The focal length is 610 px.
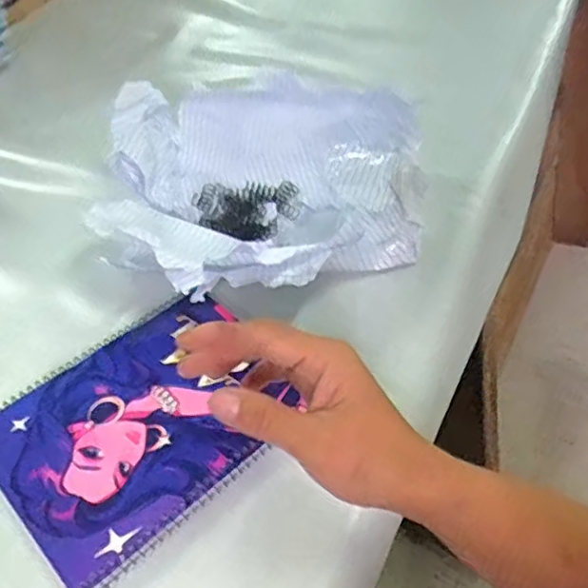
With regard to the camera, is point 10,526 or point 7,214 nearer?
point 10,526

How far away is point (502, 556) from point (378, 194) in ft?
0.958

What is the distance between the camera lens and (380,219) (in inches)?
19.63

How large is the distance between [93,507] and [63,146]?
1.470 feet

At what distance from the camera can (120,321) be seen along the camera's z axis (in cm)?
49.0

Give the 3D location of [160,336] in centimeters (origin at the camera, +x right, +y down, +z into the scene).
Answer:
(-10.3, 3.3, 46.9)

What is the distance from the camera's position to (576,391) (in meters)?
1.366

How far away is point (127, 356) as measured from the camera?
457mm

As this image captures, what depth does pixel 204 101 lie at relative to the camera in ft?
2.030

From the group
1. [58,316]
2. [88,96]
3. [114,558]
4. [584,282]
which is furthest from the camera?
[584,282]

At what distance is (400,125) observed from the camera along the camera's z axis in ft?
1.873

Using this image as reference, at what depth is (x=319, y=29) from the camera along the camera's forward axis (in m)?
0.960

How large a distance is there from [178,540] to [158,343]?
15.3 cm

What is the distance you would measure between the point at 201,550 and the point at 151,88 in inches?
16.57

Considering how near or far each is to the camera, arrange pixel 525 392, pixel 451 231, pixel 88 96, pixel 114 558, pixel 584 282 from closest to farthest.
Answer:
pixel 114 558, pixel 451 231, pixel 88 96, pixel 525 392, pixel 584 282

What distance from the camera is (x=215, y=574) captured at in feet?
1.153

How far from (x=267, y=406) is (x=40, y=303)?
31.5 cm

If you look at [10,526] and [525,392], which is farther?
[525,392]

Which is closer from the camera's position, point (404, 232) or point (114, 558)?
point (114, 558)

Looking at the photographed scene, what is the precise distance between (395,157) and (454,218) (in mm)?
97

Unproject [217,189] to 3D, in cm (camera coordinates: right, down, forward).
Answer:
(-7.5, -10.3, 60.1)

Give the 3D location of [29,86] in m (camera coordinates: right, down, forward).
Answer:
(-0.341, -0.269, 0.789)

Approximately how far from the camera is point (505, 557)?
0.972 feet
